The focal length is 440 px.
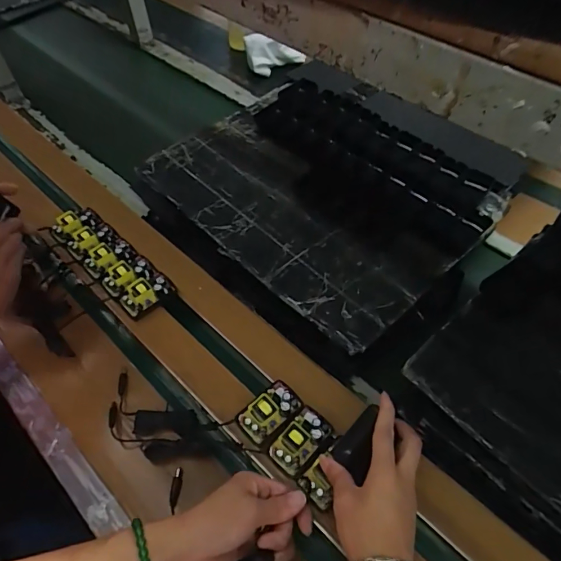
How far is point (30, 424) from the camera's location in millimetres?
534

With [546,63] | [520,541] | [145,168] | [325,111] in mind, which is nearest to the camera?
[546,63]

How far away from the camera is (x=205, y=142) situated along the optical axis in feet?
2.522

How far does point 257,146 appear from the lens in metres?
0.761

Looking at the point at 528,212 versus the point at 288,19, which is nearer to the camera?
the point at 288,19

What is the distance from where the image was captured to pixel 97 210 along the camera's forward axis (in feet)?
2.258

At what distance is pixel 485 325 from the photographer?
1.569 feet

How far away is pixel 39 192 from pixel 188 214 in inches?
10.33

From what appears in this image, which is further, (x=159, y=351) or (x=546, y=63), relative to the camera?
(x=159, y=351)

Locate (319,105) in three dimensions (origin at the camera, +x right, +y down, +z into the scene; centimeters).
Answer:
(7.3, -32.5, 81.2)

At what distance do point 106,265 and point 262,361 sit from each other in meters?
0.253

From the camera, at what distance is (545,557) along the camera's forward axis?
40.8 centimetres

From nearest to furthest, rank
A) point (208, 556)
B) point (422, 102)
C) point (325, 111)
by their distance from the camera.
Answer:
point (422, 102), point (208, 556), point (325, 111)

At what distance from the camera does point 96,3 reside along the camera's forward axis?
46.53 inches

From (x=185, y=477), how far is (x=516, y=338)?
1.314 feet

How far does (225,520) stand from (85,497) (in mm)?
207

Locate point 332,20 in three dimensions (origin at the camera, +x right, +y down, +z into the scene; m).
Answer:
(0.034, -0.170, 0.286)

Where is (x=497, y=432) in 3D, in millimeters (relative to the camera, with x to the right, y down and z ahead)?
(203, 142, 408)

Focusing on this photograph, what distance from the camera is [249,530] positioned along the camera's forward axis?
380mm

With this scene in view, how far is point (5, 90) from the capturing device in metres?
0.902

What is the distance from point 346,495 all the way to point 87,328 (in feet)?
1.375

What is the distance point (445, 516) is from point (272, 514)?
0.168m

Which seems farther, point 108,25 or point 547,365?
point 108,25
